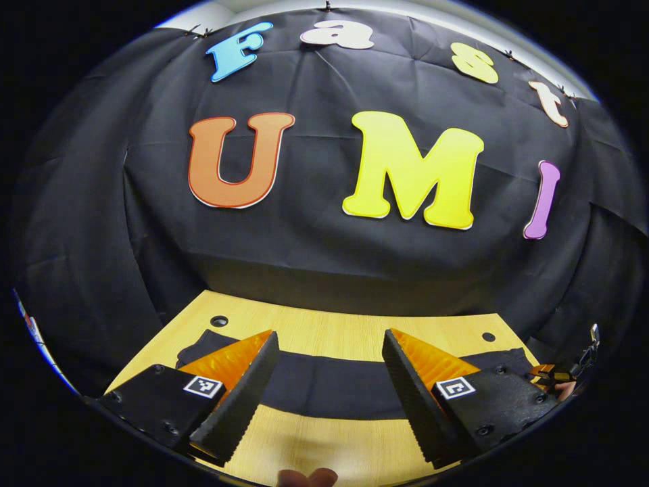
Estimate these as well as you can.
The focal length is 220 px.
(1) how far away is the point at column 414, row 300 from the camera in this shot
A: 88.4 inches
B: 44.7 inches
C: 22.6 inches
D: 11.4 inches
Solution: C
(2) Estimate how far from the lens the point at column 490, row 340 is.
A: 30.1 inches
B: 18.6 inches
C: 11.6 inches
Solution: B
(3) Estimate the real-world distance between the point at column 173, row 292 and the point at column 507, row 348.
A: 45.8 inches
B: 30.7 inches
C: 68.3 inches
Solution: A
(4) Please report the distance between the lens and the point at column 173, row 292.
A: 51.0 inches
B: 24.8 inches
Solution: B
(5) What distance is the point at column 263, row 323 from the camera at?
A: 11.0 inches
B: 21.1 inches
Solution: B
(6) Estimate how far from the lens the point at column 209, row 332 is.
A: 115.7 inches
B: 61.9 inches
C: 17.8 inches
D: 33.2 inches
Solution: C
(7) Estimate depth: the point at column 507, row 348.
A: 3.5 inches
B: 7.6 inches
C: 16.4 inches
D: 35.8 inches
Solution: C
(8) At what distance from the camera does the point at column 374, row 229 appear?
A: 41.4 inches
B: 60.5 inches
C: 19.4 inches
D: 28.3 inches
Solution: C
